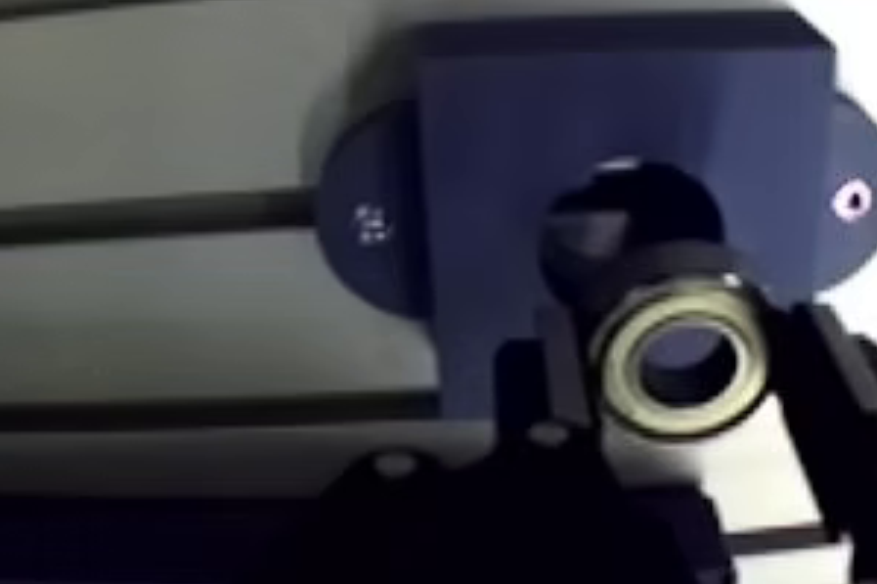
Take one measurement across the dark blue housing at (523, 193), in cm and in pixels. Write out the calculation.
True size ≈ 10.4 cm
Endpoints: (330, 265), (833, 79)
Apparent size = √((833 − 330)² + (265 − 79)²) = 536 px
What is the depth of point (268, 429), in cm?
25.3
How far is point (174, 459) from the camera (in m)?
0.256
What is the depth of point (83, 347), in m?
0.241
